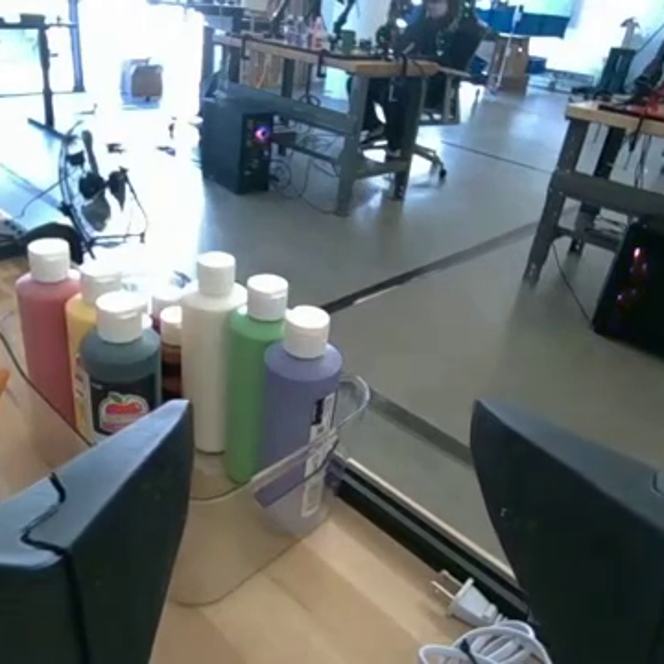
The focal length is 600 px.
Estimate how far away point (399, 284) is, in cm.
278.3
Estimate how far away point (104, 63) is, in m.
4.82
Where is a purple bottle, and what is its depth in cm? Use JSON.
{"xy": [303, 360], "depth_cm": 36.5}
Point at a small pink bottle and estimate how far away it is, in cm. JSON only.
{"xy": [48, 284], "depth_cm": 42.0}
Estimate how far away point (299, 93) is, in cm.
367.2
